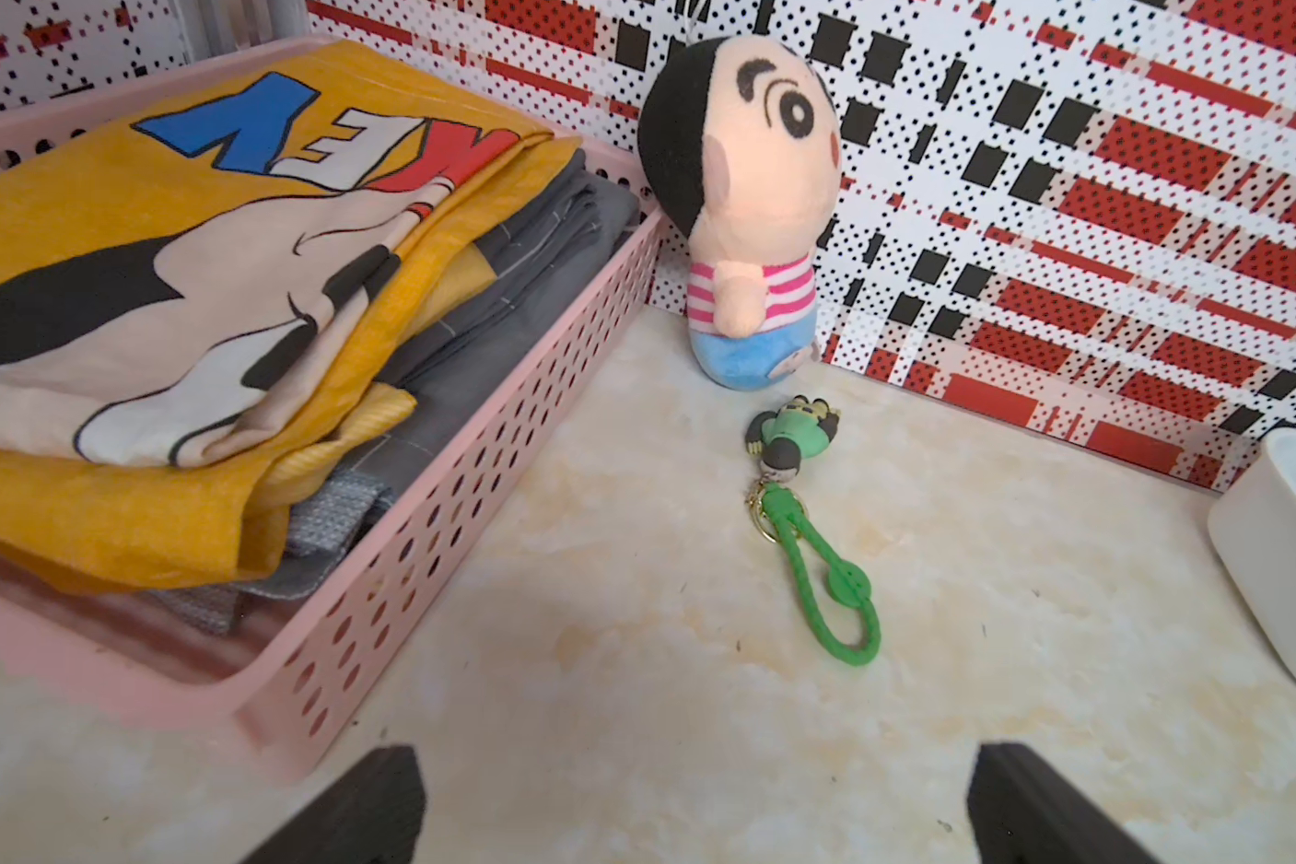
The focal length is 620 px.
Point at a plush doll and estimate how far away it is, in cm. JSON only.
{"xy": [736, 130], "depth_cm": 27.9}
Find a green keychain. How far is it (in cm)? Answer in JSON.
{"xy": [791, 434], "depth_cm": 34.2}
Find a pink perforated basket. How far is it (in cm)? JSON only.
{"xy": [270, 687], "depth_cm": 15.5}
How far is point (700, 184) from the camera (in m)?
0.297
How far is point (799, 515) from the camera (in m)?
0.317
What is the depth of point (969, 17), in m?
0.330
